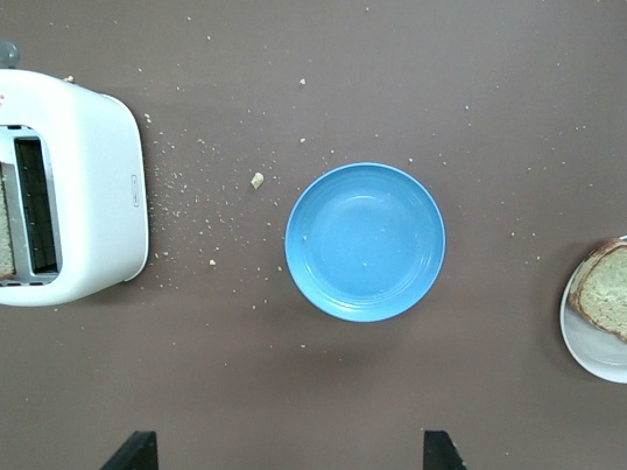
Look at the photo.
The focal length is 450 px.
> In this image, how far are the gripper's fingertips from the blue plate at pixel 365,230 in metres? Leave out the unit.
0.430
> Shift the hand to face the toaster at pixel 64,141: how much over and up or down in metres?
left by 0.227 / up by 0.158
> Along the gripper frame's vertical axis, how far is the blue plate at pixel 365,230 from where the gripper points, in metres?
up by 0.076
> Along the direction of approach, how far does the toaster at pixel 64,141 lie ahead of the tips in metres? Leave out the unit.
0.264
